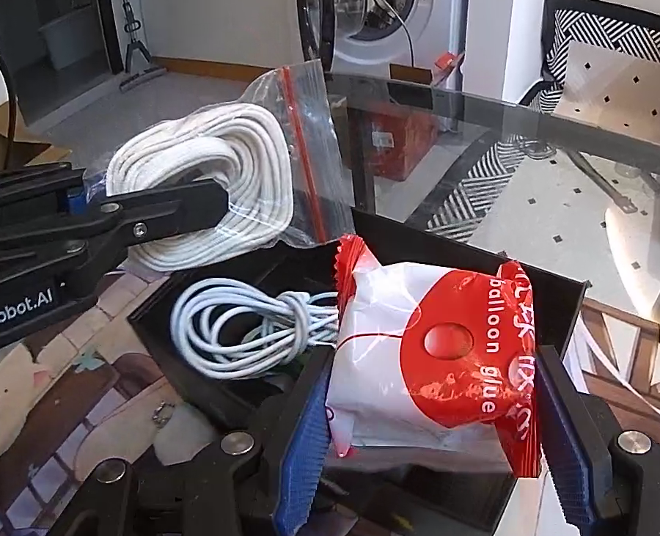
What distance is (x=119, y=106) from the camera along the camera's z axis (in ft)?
6.08

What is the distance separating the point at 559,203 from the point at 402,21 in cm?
98.7

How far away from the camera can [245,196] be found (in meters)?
0.18

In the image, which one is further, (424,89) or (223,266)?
(424,89)

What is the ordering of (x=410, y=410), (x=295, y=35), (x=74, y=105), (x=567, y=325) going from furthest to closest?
(x=74, y=105)
(x=295, y=35)
(x=567, y=325)
(x=410, y=410)

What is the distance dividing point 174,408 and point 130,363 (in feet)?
0.17

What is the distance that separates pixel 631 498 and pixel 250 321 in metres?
0.18

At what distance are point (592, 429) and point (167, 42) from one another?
7.907ft

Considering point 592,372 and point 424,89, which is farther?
point 424,89

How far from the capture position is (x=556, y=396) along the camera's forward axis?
8.5 cm

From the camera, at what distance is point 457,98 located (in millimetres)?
508

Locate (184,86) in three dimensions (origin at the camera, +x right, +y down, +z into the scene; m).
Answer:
(-0.713, -0.812, 1.902)

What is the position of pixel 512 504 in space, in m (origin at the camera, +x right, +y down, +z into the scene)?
(0.079, 0.112, 0.177)

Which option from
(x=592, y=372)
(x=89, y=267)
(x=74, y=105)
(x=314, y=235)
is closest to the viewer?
(x=89, y=267)

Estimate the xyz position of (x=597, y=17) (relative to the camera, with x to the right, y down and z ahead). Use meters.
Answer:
(0.884, -0.885, 1.181)

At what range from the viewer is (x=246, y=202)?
7.14 inches

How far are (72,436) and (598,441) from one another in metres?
0.28

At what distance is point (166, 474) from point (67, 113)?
238.9 cm

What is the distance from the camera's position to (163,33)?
1.96m

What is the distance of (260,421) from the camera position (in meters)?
0.09

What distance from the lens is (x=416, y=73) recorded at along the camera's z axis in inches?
45.63

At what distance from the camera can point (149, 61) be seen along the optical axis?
209.3 centimetres

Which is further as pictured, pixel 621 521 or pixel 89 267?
pixel 89 267
